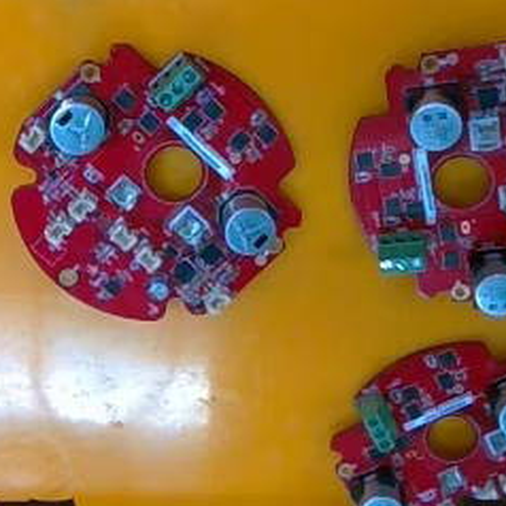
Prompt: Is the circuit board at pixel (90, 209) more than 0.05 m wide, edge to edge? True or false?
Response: True

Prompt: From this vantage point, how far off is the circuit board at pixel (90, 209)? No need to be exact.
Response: Approx. 27 cm

